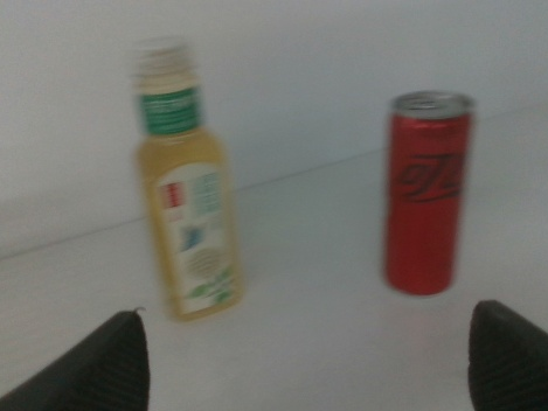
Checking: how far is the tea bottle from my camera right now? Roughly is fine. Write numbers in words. Thirty-seven centimetres.
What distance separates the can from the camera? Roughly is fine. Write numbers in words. Thirty-six centimetres.
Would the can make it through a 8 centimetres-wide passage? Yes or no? Yes.
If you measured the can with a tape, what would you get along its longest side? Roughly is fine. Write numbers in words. Fifteen centimetres.
